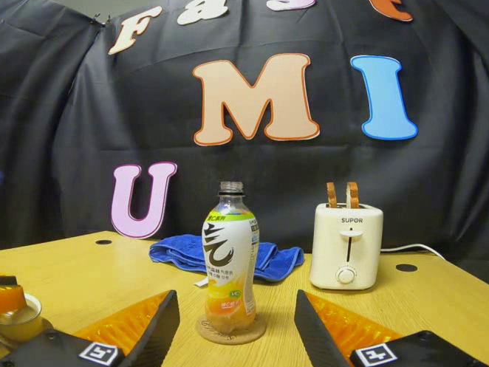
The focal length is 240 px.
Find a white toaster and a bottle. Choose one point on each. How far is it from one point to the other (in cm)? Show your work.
White toaster: at (349, 227), depth ≈ 36.7 cm
Bottle: at (230, 227), depth ≈ 23.7 cm
Offset in the image plane ≈ 19.3 cm
Depth offset = 36.7 - 23.7 = 13.0 cm
Straight-line distance = √(offset in the image plane² + depth offset²) = √(19.3² + 13.0²) = 23.3 cm
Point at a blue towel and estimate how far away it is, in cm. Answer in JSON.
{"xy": [178, 250], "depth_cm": 53.8}
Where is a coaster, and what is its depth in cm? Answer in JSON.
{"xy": [253, 331], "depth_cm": 25.6}
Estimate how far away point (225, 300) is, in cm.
24.4
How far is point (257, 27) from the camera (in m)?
0.615
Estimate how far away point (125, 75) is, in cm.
79.9
